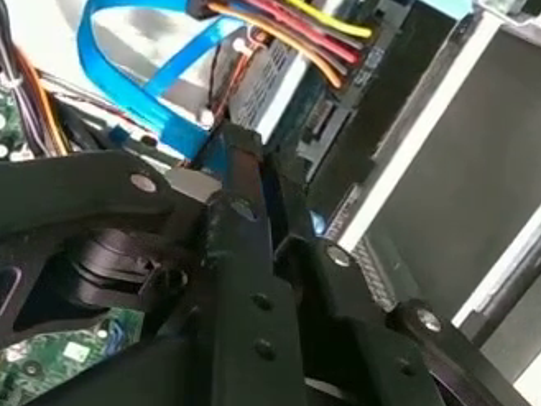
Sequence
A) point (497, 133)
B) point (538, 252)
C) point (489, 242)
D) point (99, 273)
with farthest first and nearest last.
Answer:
point (497, 133) > point (489, 242) > point (538, 252) > point (99, 273)

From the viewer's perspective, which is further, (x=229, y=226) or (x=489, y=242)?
(x=489, y=242)

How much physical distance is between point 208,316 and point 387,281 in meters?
0.205

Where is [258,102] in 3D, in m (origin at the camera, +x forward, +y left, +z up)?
(0.216, 0.004, 0.033)

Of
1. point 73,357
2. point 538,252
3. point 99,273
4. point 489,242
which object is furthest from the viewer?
point 73,357

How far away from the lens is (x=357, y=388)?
0.320 ft

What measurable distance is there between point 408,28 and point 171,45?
0.566ft

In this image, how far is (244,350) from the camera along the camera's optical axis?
82 mm

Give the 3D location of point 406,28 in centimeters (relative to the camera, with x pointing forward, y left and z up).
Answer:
(18.1, -3.7, 4.7)

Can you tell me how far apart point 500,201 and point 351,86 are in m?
0.088

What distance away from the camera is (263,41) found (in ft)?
0.811

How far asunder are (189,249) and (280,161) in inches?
1.94

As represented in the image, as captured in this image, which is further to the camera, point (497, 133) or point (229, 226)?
point (497, 133)

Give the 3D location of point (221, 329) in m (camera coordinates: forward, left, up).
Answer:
(0.084, 0.006, -0.016)

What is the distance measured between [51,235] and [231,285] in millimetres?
27

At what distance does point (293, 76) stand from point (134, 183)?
87mm

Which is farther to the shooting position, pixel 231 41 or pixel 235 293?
pixel 231 41

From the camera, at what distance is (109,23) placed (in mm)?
319

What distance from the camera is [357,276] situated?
130 mm

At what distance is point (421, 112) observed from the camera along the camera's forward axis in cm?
18.9

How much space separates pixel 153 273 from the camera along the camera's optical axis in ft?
0.372

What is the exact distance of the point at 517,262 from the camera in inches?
7.76

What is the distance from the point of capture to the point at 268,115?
19.3cm
